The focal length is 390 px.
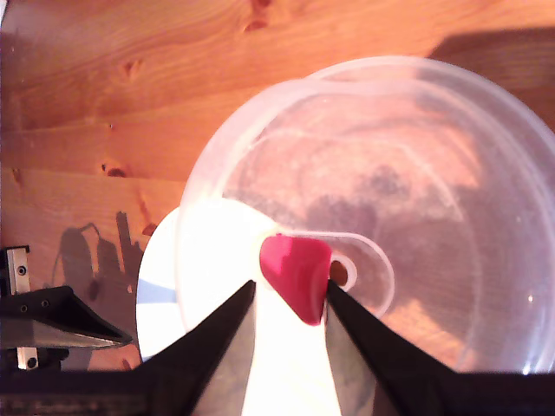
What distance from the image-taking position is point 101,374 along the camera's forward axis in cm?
5.7

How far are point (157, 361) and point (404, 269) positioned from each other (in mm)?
140

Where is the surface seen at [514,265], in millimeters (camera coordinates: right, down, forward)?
(95, 24, 162)

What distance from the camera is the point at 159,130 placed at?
1.012 ft

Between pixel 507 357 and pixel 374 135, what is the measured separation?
0.115 metres

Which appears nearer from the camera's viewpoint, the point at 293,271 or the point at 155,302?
the point at 293,271

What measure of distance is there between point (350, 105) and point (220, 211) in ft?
0.350

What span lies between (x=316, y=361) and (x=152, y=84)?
0.777ft

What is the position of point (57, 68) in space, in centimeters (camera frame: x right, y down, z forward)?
(-23.1, -14.4, 40.8)

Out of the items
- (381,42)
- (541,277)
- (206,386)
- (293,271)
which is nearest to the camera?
(206,386)

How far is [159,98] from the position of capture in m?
0.306

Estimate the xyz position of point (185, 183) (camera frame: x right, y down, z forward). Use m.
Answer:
(-0.073, -0.019, 0.296)

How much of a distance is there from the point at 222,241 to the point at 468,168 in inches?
6.06

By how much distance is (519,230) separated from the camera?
160 mm

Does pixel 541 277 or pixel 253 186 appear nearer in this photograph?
pixel 541 277

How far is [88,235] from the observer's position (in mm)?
401

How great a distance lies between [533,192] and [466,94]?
0.049 meters

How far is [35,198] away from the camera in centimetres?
48.0

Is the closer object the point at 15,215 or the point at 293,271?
the point at 293,271

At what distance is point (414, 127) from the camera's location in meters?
0.183

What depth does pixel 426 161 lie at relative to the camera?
0.181 m

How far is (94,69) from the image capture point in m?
0.363

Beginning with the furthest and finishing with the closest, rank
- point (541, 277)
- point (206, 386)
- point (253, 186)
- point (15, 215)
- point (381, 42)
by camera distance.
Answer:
point (15, 215), point (253, 186), point (381, 42), point (541, 277), point (206, 386)
